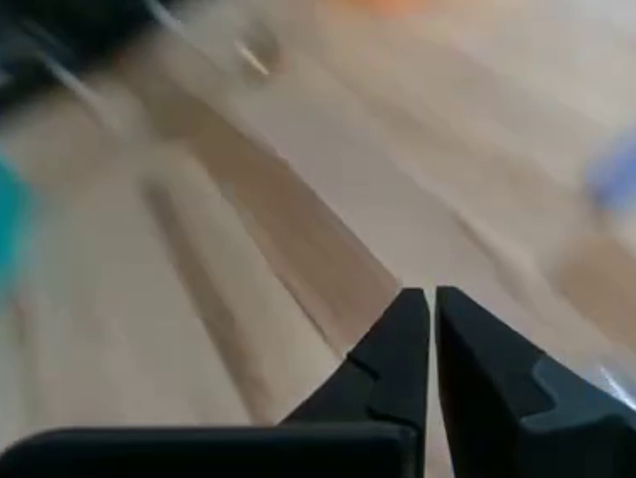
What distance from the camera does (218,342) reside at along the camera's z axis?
277mm

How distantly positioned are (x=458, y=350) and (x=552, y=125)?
0.229 m

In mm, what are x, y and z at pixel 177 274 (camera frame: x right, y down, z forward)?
(-77, 20, 319)

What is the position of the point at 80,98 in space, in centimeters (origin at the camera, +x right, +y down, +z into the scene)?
(-21.4, -12.8, 51.7)

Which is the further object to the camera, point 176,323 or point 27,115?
point 27,115

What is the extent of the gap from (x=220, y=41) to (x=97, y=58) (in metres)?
0.145

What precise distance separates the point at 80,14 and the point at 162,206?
10.81 inches

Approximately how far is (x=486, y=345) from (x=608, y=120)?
230 millimetres

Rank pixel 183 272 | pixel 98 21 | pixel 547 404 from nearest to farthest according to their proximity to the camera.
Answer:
pixel 547 404, pixel 183 272, pixel 98 21

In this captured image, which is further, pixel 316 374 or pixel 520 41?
pixel 520 41

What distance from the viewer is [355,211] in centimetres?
29.2

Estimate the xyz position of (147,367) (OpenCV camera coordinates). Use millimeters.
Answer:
(-84, 64, 287)

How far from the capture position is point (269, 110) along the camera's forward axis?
0.383 meters

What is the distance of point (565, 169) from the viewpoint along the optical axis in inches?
9.88

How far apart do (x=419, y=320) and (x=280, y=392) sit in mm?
171

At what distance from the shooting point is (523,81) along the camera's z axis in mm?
298

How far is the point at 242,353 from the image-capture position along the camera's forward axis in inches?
10.51

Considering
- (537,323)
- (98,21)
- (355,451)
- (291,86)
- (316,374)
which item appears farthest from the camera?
(98,21)

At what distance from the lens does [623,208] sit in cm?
22.6

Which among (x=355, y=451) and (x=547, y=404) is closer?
(x=355, y=451)

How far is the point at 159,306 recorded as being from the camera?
0.309 meters

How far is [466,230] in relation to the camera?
0.255m

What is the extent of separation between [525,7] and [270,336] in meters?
0.261
